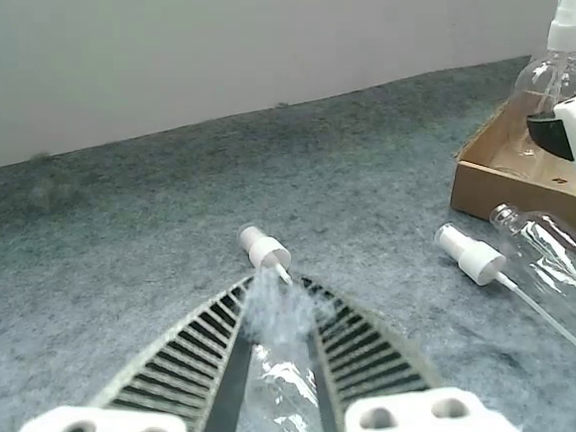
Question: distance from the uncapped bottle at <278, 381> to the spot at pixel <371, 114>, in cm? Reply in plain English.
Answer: A straight line from the uncapped bottle at <278, 381> to the spot at pixel <371, 114> would be 32.3 cm long.

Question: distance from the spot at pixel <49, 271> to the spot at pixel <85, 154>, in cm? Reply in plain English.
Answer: A straight line from the spot at pixel <49, 271> to the spot at pixel <85, 154> would be 16.2 cm long.

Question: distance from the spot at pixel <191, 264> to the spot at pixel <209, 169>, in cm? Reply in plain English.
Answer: A straight line from the spot at pixel <191, 264> to the spot at pixel <209, 169> would be 12.1 cm long.

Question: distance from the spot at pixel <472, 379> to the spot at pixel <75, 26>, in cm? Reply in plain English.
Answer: A straight line from the spot at pixel <472, 379> to the spot at pixel <75, 26> would be 39.9 cm long.

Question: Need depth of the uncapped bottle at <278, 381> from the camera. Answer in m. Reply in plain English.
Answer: The range from the camera to the uncapped bottle at <278, 381> is 0.218 m.

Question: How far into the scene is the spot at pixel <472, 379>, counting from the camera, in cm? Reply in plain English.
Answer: The depth of the spot at pixel <472, 379> is 22.7 cm.

